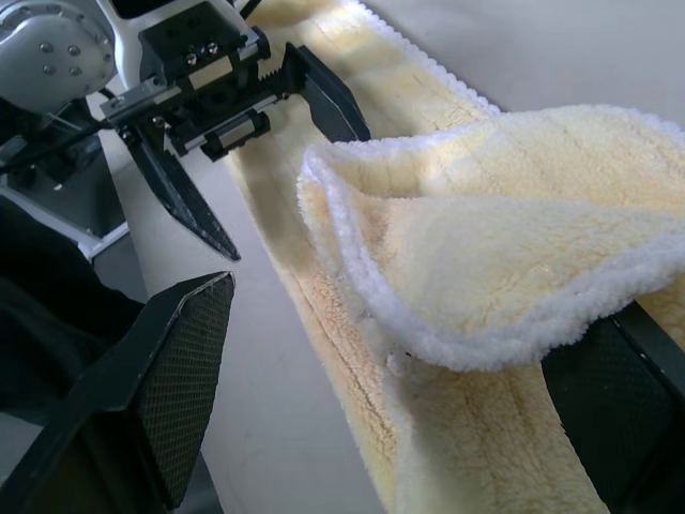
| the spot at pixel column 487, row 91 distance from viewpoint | 19.5 cm. |
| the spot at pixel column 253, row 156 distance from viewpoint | 24.1 cm. |
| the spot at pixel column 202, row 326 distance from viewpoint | 8.0 cm. |
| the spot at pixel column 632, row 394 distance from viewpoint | 6.2 cm. |
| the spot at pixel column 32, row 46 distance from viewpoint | 20.1 cm. |
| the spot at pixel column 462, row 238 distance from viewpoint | 8.8 cm. |
